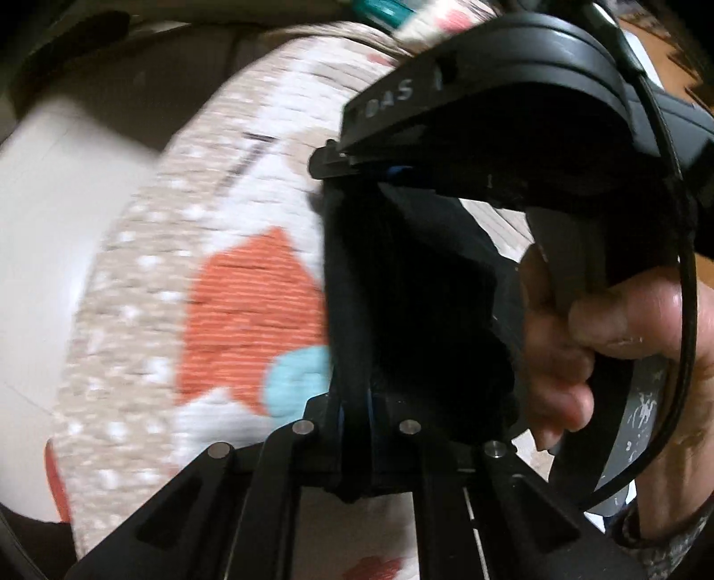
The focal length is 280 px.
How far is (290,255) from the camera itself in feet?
0.485

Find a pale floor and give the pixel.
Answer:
[45, 232]

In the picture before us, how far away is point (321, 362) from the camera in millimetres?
140

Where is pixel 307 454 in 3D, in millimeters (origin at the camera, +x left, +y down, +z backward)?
(14, 45, -70)

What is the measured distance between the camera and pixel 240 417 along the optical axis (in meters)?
0.111

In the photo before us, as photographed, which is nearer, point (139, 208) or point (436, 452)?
point (436, 452)

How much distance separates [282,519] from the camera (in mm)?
43

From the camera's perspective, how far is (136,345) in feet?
0.338

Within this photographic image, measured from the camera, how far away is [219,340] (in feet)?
0.389

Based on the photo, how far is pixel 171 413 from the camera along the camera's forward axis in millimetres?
97

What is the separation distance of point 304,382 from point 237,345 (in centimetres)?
3.8

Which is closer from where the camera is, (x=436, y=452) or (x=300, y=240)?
(x=436, y=452)

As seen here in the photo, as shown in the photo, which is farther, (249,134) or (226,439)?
(249,134)

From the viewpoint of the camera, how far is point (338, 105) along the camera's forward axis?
0.214 m

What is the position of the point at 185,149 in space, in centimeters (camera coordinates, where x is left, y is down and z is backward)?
(12.5, -11.1, -15.0)

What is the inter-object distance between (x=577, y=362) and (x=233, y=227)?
0.559 feet

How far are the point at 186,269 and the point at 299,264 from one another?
0.206 feet

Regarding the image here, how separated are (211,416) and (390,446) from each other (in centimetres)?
8.3

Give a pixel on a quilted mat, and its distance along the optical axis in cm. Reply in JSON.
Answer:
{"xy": [232, 276], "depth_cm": 13.1}

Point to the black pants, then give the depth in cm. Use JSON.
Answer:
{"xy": [402, 312], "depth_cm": 15.9}
